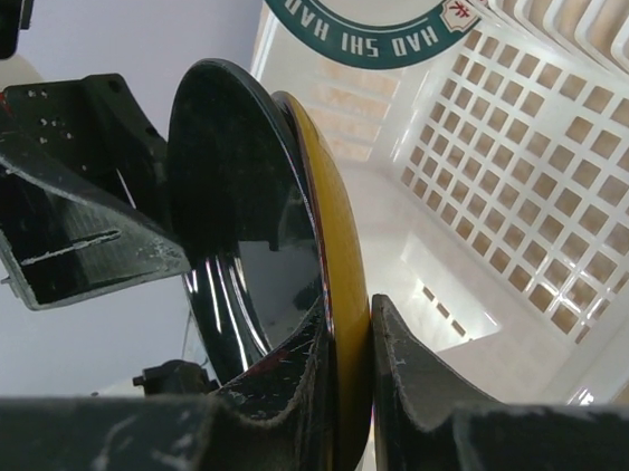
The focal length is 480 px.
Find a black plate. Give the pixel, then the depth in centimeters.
x=242, y=222, 21.6 centimeters
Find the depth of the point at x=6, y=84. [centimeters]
25.4 centimeters
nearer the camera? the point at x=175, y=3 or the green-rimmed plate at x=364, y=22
The green-rimmed plate at x=364, y=22
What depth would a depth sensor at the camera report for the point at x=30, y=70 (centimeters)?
27.0 centimeters
